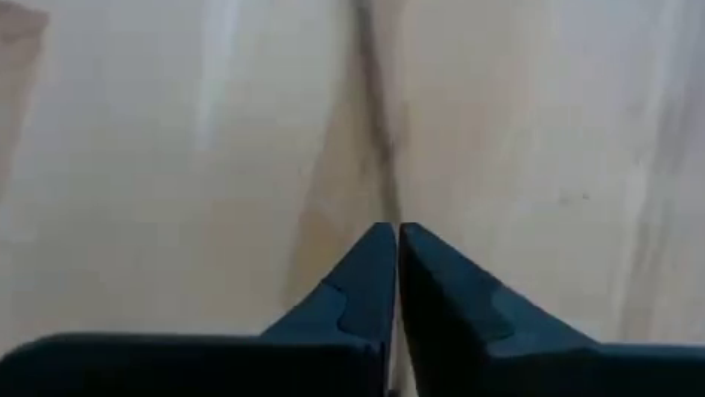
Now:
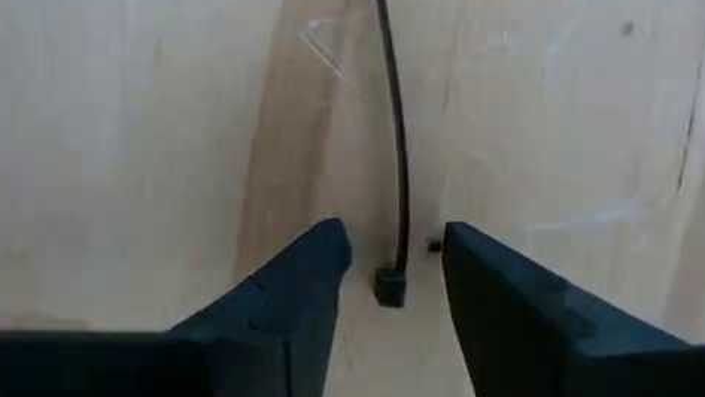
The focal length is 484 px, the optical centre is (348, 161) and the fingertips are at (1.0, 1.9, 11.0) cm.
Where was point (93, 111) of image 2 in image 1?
[159, 268]
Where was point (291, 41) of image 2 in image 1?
[318, 206]
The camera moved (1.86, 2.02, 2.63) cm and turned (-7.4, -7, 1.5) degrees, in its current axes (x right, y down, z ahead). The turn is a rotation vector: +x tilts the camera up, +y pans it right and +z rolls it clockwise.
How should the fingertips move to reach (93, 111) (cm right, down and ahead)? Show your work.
Same point in image 1: (159, 268)
Lens distortion: small
With the camera's turn undone = (159, 268) rotated by (7.4, 7, -1.5) degrees = (229, 205)
Disparity in x = 229 - 93 = 136 px
Pixels from centre = 229 - 348 = -119 px
Depth = (focal length * move right - pixels from centre * move ahead) / disparity = (484 * 1.86 - (-119) * 2.63) / 136 = (900.24 - (-312.97)) / 136 = 1213.21 / 136 = 8.9 cm
Right of the camera = (x - centre x) * depth / focal length = (93 - 348) * 8.9 / 484 = -4.7 cm
Down from the camera = (y - centre y) * depth / focal length = (111 - 161) * 8.9 / 484 = -0.9 cm
From the fingertips = (right, down, depth) - fingertips = (-4.7, -0.9, 8.9) - (1.0, 1.9, 11.0) = (-5.7, -2.8, -2.1) cm
Would the fingertips close on that exact spot? no
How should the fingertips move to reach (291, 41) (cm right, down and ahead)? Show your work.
Same point in image 1: (318, 206)
Lens distortion: small
With the camera's turn undone = (318, 206) rotated by (7.4, 7, -1.5) degrees = (378, 143)
Disparity in y = 143 - 41 = 102 px
Pixels from centre = 143 - 161 = -18 px
Depth = (focal length * move down - pixels from centre * move ahead) / disparity = (484 * 2.02 - (-18) * 2.63) / 102 = (977.68 - (-47.34)) / 102 = 1025.02 / 102 = 10.0 cm
Right of the camera = (x - centre x) * depth / focal length = (291 - 348) * 10.0 / 484 = -1.2 cm
Down from the camera = (y - centre y) * depth / focal length = (41 - 161) * 10.0 / 484 = -2.5 cm
From the fingertips = (right, down, depth) - fingertips = (-1.2, -2.5, 10.0) - (1.0, 1.9, 11.0) = (-2.2, -4.4, -1.0) cm
Would the fingertips close on that exact spot? no
